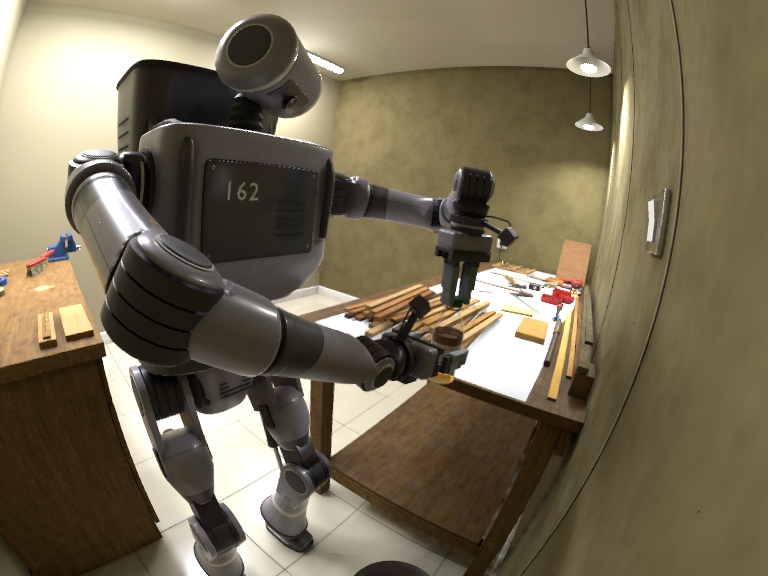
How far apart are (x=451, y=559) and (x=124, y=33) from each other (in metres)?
3.536

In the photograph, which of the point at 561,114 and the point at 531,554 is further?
the point at 561,114

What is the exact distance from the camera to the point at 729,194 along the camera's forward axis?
0.456 feet

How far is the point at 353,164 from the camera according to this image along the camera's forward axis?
3398 mm

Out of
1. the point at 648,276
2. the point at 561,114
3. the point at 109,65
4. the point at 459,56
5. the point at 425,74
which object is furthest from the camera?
the point at 425,74

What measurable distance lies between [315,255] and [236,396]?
36.0cm

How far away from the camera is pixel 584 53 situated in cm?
99.7

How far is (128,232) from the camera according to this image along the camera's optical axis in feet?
0.707

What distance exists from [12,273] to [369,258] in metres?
3.025

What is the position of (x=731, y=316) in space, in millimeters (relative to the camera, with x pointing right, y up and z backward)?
(203, -17, -123)

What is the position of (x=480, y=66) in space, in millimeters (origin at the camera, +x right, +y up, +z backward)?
(850, 1951, -2471)

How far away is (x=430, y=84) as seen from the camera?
2.767m

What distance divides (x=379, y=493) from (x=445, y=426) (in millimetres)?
519

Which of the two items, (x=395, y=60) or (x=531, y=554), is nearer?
(x=531, y=554)

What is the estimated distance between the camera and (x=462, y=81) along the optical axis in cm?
259.4

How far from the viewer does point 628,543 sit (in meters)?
0.144

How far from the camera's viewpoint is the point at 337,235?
12.010ft

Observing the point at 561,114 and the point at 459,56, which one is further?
the point at 459,56

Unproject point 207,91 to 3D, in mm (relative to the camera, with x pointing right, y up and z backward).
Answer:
(-342, 381, -521)

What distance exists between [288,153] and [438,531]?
3.724ft

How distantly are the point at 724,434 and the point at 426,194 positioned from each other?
10.002ft

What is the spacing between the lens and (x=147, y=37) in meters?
1.584

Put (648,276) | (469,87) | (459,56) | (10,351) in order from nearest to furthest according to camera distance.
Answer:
1. (648,276)
2. (10,351)
3. (459,56)
4. (469,87)
